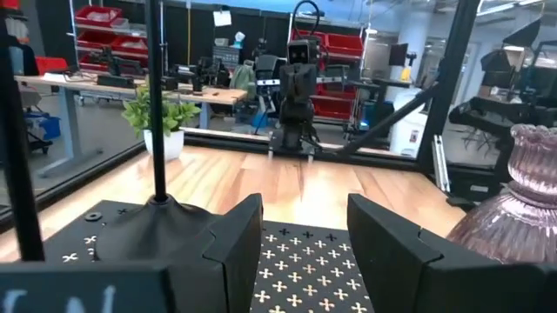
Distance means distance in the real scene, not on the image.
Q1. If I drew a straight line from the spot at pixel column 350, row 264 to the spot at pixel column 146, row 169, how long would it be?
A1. 21.2 inches.

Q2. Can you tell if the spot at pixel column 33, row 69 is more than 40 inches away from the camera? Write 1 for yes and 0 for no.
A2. 1

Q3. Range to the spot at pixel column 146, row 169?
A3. 23.4 inches.

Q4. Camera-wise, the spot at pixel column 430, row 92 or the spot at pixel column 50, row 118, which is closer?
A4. The spot at pixel column 430, row 92.

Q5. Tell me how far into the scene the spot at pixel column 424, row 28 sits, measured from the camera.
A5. 163.7 inches.

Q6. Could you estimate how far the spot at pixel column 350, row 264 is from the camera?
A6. 6.7 inches.

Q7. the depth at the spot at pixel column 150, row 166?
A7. 24.1 inches.

